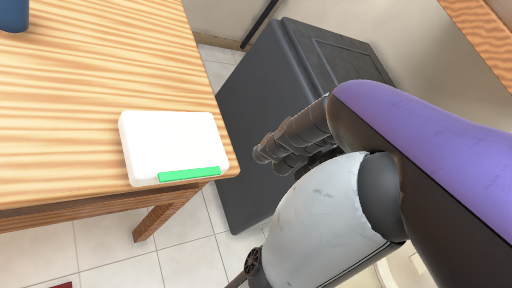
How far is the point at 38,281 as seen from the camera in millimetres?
1042

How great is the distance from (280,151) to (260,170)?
1026mm

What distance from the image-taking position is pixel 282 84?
3.885ft

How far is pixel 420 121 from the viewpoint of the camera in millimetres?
121

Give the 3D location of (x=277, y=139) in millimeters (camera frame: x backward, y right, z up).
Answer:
(-280, 20, 4)

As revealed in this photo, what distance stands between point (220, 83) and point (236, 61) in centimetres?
33.4

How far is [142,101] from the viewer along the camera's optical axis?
71.1 centimetres

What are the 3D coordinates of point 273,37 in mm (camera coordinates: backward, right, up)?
(-1212, 72, 439)

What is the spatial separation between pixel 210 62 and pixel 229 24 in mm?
310

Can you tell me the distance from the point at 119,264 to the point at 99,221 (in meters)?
0.198

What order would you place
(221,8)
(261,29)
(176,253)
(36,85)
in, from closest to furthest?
(36,85)
(176,253)
(221,8)
(261,29)

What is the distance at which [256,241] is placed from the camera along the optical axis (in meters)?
1.610

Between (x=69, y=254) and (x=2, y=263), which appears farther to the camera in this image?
(x=69, y=254)

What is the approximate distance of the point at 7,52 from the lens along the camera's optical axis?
592 mm

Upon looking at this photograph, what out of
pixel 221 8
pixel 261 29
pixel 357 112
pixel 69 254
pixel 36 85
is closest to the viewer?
pixel 357 112

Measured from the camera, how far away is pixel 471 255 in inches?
3.15

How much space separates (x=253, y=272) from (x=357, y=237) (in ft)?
0.213

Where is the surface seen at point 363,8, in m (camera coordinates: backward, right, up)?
(-1.647, 0.602, 0.759)

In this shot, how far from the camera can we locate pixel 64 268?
1.099m

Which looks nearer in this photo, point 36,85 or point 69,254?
point 36,85

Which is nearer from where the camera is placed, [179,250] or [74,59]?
[74,59]

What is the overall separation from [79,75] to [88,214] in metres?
0.306

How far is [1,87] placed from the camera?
55.4 centimetres
